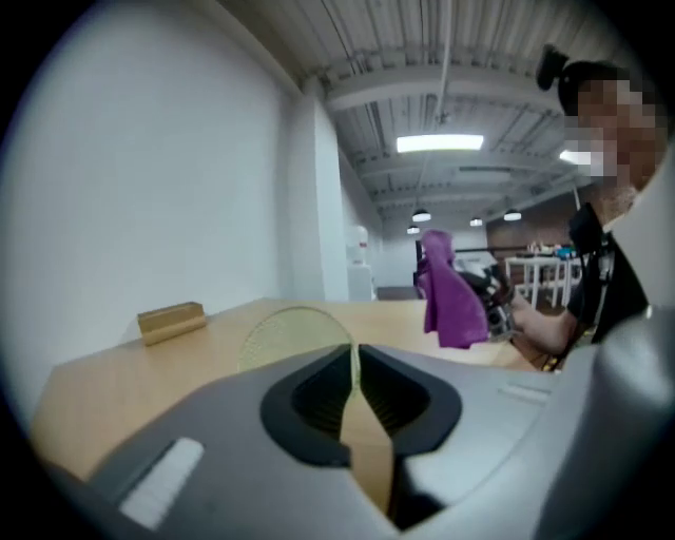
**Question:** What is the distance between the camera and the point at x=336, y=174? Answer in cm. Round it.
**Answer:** 126 cm

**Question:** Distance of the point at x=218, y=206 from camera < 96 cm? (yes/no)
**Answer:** Yes

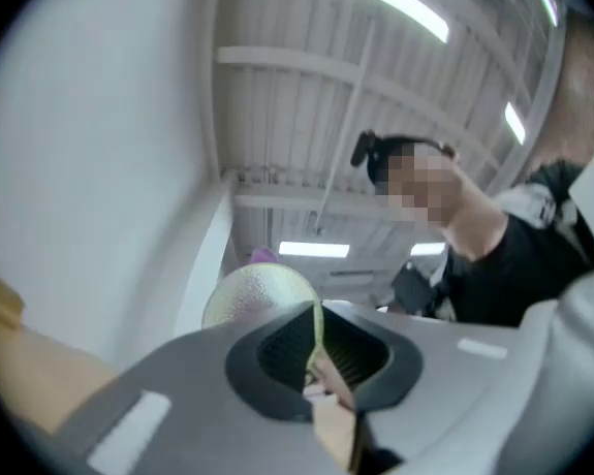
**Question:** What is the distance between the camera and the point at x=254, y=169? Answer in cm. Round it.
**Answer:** 185 cm

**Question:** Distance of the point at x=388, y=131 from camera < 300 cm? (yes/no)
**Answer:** Yes

